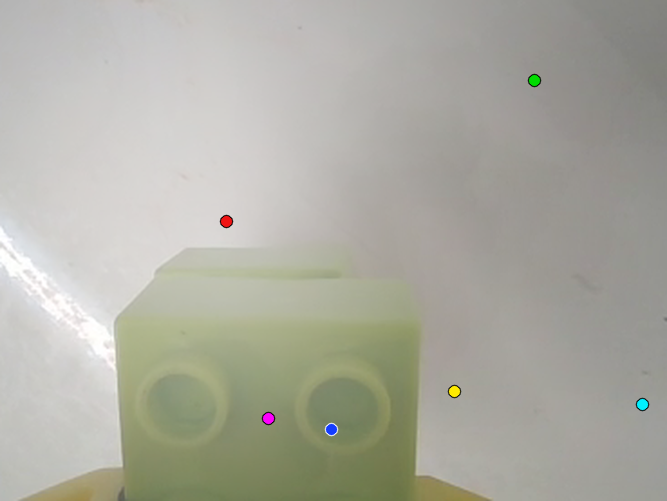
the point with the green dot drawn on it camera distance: 15.9 cm.
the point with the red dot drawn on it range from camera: 17.2 cm.
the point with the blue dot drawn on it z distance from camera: 7.4 cm.
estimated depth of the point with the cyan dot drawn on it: 17.2 cm.
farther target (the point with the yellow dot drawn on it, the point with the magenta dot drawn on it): The point with the yellow dot drawn on it.
